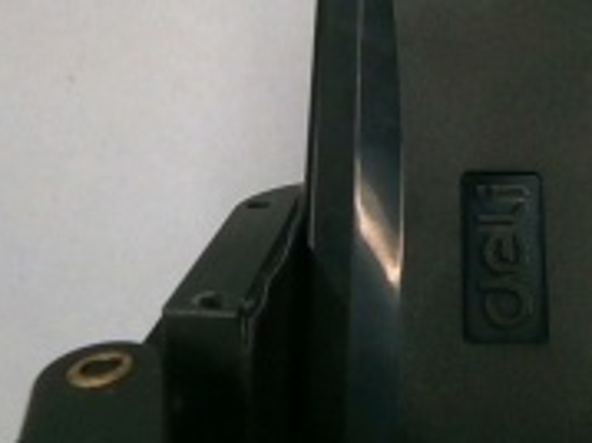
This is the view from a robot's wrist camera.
Distance of the spot at x=577, y=242 relative to the black eraser block @ x=494, y=120? Measure in mm. Return JSON. -> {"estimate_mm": 17}
the depth at the black eraser block @ x=494, y=120? Measure in mm. Return JSON. -> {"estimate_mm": 80}
How much distance separates the camera from the spot at x=577, y=242? Measure in mm. Return JSON. -> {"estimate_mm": 75}
Depth reading at the spot at x=44, y=193? Measure in mm. Return JSON. -> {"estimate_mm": 148}
Which of the spot at x=67, y=305 and the spot at x=38, y=1 is the camera farther from? Return JSON. -> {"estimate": "spot at x=38, y=1"}
What depth would a depth sensor at the camera report for the spot at x=441, y=94? Measure in mm. Return JSON. -> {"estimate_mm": 82}
How far back from the lens is the spot at x=415, y=140? Measure in mm. Return JSON. -> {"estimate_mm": 82}
What distance separates the spot at x=100, y=272 from the camera? Measure in mm. Return JSON. -> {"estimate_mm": 141}
